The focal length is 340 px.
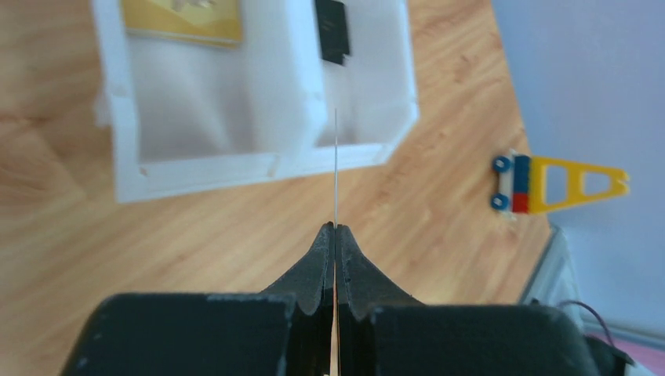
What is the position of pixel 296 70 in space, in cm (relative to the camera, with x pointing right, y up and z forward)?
(-2.9, 8.2, 23.0)

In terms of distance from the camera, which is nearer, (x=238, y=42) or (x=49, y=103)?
(x=49, y=103)

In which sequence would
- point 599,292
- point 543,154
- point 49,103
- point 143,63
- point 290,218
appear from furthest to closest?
point 599,292
point 543,154
point 290,218
point 143,63
point 49,103

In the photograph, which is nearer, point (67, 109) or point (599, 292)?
point (67, 109)

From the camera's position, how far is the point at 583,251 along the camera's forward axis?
77.3cm

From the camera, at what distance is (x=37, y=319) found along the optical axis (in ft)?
0.66

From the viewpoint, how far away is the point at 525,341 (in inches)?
1.25

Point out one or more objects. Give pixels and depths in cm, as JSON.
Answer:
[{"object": "held card", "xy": [336, 157], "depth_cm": 29.8}, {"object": "white tray", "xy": [212, 168], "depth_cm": 22.8}]

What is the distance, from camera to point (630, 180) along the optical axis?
62.9cm

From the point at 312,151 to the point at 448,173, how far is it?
0.28m

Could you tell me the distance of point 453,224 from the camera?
493 mm

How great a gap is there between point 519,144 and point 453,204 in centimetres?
25.4

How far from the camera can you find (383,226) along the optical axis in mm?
397

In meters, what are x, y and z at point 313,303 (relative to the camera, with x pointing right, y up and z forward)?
(-0.005, -0.023, 0.069)

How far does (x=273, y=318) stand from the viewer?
0.03 meters

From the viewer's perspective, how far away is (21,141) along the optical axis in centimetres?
19.8

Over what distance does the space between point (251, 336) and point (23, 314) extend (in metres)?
0.25

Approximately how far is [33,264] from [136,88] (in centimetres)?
12.6
